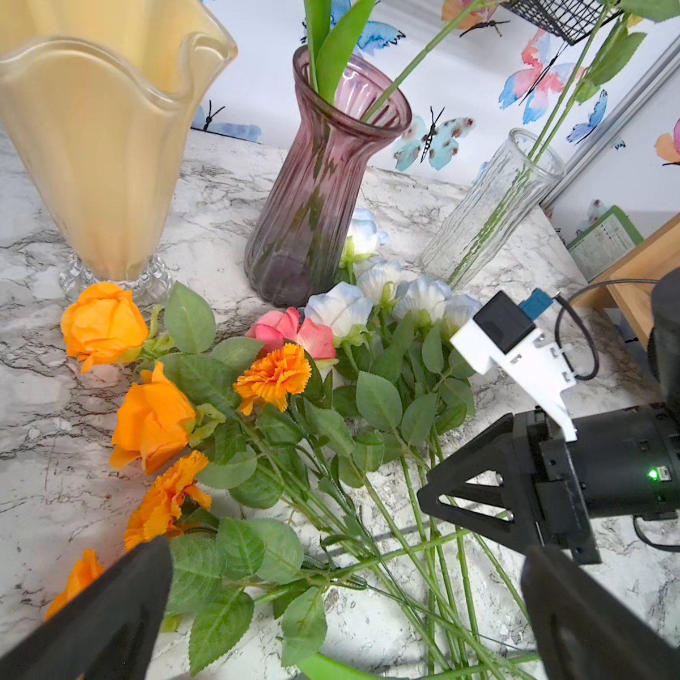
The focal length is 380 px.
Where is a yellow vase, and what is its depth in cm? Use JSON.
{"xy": [96, 76], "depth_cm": 17.9}
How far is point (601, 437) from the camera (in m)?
0.21
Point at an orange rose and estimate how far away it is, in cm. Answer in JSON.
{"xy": [103, 324], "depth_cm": 29.5}
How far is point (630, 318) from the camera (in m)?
0.59
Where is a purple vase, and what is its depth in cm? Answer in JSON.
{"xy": [296, 242], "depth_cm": 36.5}
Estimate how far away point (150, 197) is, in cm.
26.2
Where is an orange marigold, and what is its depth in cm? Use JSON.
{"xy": [277, 376], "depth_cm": 30.0}
